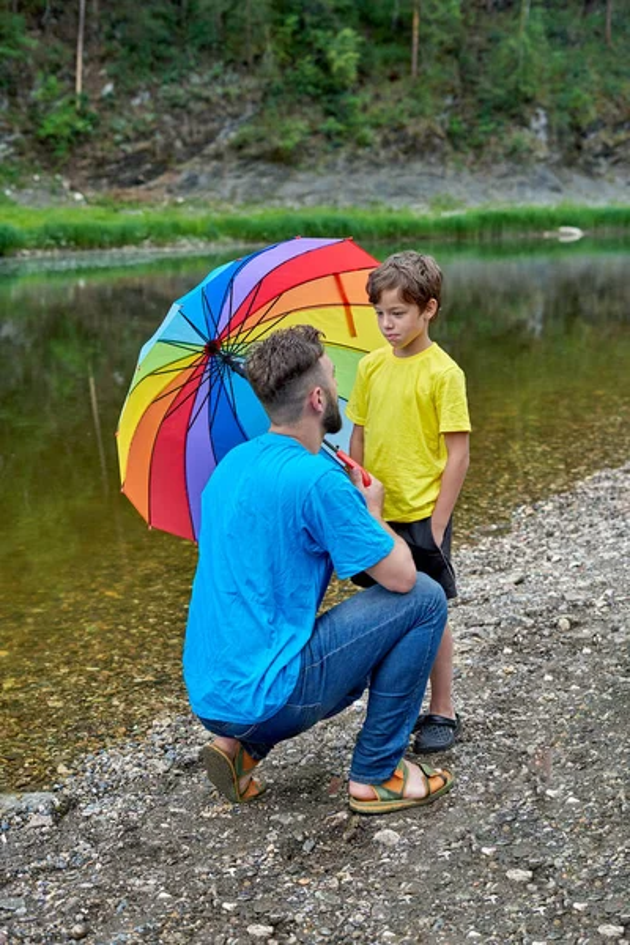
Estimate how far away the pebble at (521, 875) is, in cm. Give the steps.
Edges: (505, 876), (532, 876)
Real size ≈ 9.8 cm
Apparent size = 532 − 505 = 27 px
Focal length ≈ 1060 px
Depth = focal length × real size ÷ apparent size = 1060 × 9.8 ÷ 27 = 384.7 cm
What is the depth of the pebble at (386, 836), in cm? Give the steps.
Edges: (375, 833), (400, 840)
Real size ≈ 10.4 cm
Apparent size = √((400 − 375)² + (840 − 833)²) = 26 px
Depth = focal length × real size ÷ apparent size = 1060 × 10.4 ÷ 26 = 424.0 cm
